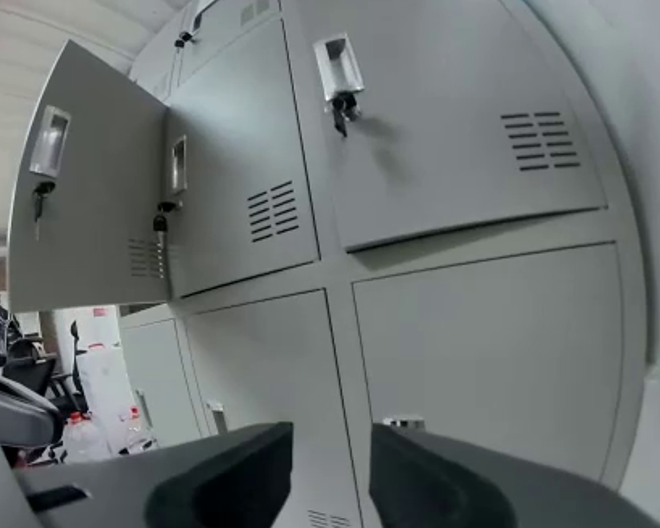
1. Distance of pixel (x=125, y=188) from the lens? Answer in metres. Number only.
0.319
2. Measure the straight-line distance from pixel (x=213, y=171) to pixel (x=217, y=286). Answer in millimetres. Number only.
168
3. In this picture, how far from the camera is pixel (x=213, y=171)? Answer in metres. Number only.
0.336
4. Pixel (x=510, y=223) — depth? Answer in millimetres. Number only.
190
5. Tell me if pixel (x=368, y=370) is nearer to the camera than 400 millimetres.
Yes.
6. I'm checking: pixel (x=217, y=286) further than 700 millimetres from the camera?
No.
